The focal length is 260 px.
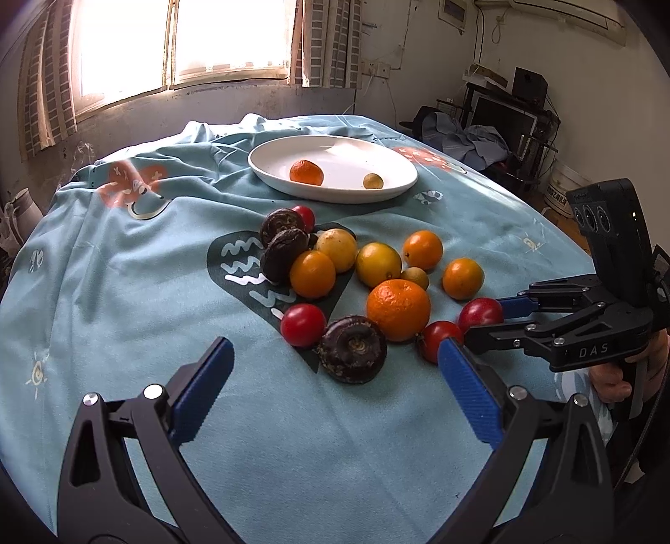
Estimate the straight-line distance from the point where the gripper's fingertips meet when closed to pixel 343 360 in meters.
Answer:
0.027

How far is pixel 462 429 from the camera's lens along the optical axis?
4.92 inches

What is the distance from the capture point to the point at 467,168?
1.706 ft

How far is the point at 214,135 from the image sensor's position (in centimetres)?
49.0

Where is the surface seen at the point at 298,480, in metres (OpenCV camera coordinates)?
(-0.019, 0.115, 0.101)

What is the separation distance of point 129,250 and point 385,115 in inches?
56.34

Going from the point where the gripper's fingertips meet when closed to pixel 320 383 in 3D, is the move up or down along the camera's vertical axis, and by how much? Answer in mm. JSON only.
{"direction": "down", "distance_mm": 40}

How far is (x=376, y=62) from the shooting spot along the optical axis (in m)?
1.042

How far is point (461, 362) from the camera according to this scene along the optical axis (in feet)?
0.287

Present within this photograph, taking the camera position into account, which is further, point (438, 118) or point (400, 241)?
point (438, 118)

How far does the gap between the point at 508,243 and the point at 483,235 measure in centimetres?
4.0

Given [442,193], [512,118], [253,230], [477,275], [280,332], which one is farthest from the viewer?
[512,118]

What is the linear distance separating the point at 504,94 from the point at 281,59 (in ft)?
4.112

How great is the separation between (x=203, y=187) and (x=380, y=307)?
27.3 cm

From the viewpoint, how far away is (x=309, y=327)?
15.9 cm

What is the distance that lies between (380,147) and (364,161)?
43 mm

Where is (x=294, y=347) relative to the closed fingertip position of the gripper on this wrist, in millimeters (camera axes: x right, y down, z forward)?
(-27, 21, 36)

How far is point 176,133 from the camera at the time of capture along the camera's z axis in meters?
0.866

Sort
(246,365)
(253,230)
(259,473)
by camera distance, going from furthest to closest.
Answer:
(253,230) > (246,365) > (259,473)

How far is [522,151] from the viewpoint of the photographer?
1.011m

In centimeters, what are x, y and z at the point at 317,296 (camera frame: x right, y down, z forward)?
(-1.4, 2.4, 19.5)

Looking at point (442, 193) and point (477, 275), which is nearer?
point (477, 275)

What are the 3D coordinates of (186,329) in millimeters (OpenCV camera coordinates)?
(-110, 47, 164)

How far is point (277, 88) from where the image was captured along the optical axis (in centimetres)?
96.1

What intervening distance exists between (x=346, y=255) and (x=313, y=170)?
0.150 metres

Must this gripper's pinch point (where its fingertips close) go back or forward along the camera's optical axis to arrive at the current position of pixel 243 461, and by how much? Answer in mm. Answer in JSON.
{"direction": "back", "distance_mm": 26}
